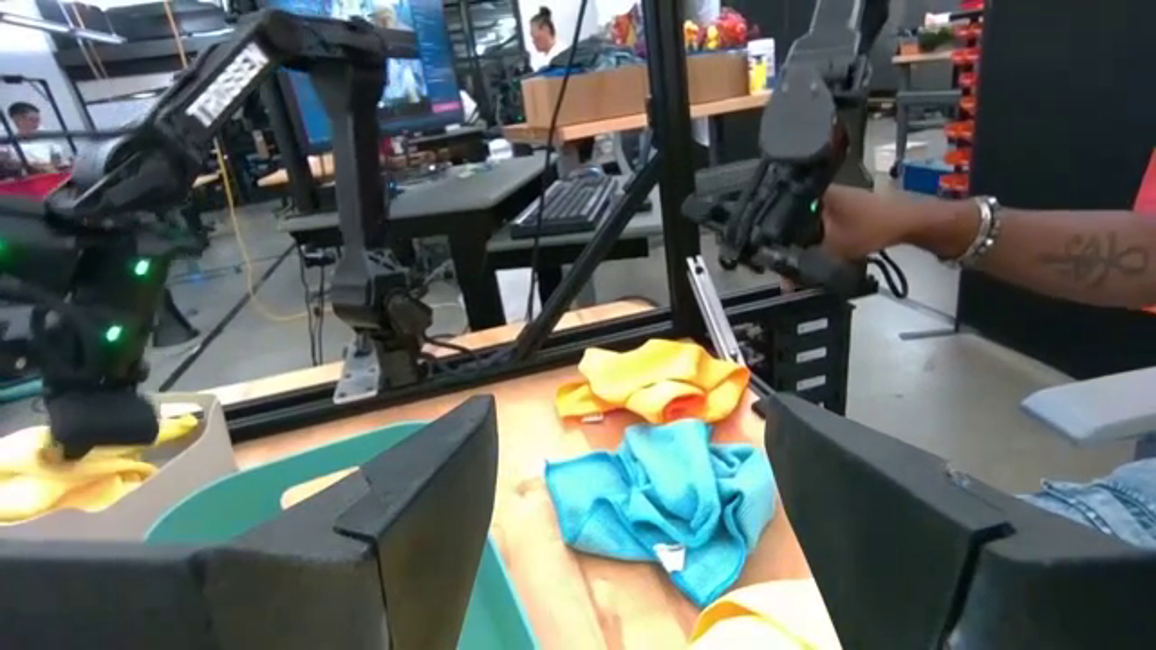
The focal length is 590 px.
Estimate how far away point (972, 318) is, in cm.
258.7
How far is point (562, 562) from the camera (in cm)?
43.9
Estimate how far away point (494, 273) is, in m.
1.181
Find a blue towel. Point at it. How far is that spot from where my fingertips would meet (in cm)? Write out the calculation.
Where the fingertips would meet: at (637, 433), depth: about 11.0 cm
Blue towel: at (663, 502), depth: about 42.7 cm
Ahead = object depth - fingertip depth = 42.7 - 11.0 = 31.7 cm
Right of the fingertips: about 4.9 cm
Down from the fingertips: about 10.6 cm
Distance = sqrt(ahead^2 + right^2 + down^2) = sqrt(31.7^2 + 4.9^2 + 10.6^2) = 33.8 cm
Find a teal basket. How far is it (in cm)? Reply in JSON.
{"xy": [235, 504], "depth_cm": 37.7}
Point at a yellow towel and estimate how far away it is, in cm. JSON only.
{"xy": [46, 484], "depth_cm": 48.0}
